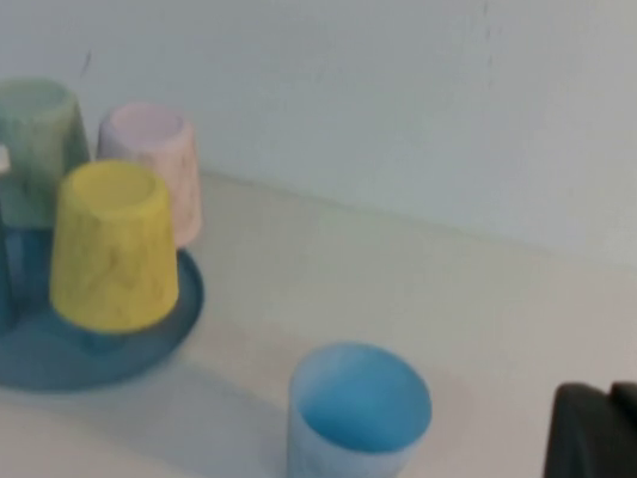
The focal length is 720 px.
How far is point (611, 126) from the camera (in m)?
0.574
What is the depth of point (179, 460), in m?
0.434
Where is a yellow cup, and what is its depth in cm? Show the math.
Location: (115, 258)
Edge pixels: (114, 160), (114, 332)
Apparent span = 332 - 160 = 172 px
True span ≈ 9.9 cm
Distance = focal length × true span / apparent span = 720 × 9.9 / 172 = 41.4 cm
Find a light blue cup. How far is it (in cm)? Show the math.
Location: (359, 402)
Edge pixels: (289, 426), (424, 430)
Apparent span = √((424 - 289)² + (430 - 426)²) = 135 px
True span ≈ 7.4 cm
Distance = focal length × true span / apparent span = 720 × 7.4 / 135 = 39.5 cm
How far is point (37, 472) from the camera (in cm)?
41.3
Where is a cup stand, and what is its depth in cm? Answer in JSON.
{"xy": [46, 354], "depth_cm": 47.7}
